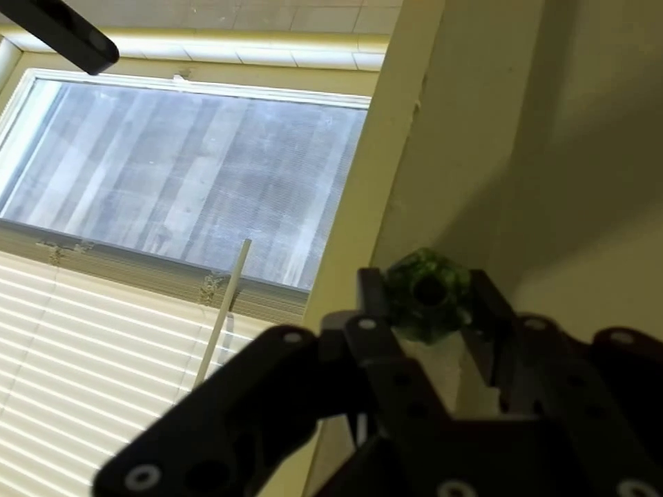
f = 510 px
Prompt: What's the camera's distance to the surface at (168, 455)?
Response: 84 mm, roughly.

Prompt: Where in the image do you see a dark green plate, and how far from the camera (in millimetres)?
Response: I don't see a dark green plate.

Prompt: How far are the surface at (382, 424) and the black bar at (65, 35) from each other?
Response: The distance is about 515 mm.

